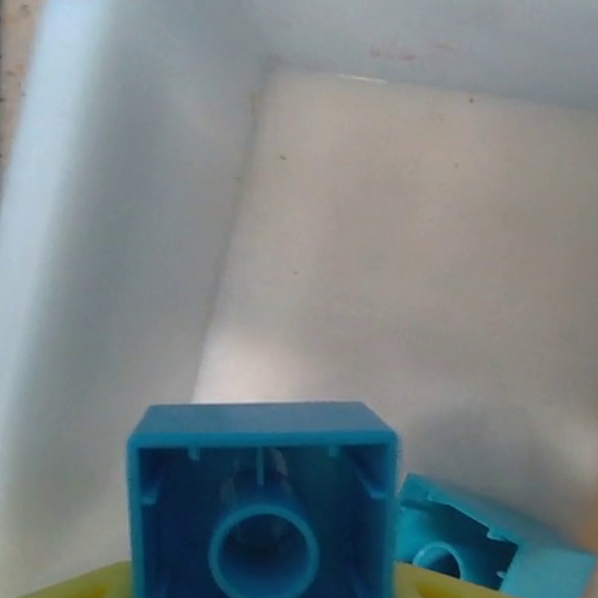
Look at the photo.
The white container near (401, 193) is the target; the vertical direction the blue lego near (260, 502) needs to travel in the image is up.
Keeping the gripper fixed, to line up with it the white container near (401, 193) would have to be pushed in this view to the left.
To place the white container near (401, 193) at the blue lego near (260, 502), the robot would have to move it horizontally to the left in the image.
The depth of the white container near (401, 193) relative to the blue lego near (260, 502), from the camera's perspective: farther.
